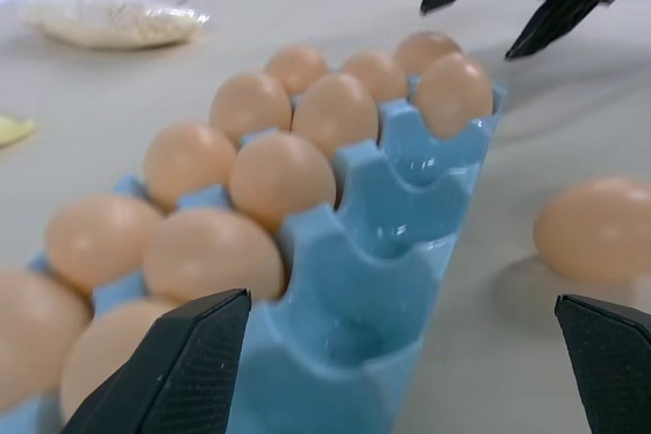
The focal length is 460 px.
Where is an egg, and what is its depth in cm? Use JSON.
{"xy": [608, 229], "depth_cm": 15.8}
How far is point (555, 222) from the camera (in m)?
0.171
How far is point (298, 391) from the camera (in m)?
0.128
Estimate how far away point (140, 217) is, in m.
0.155
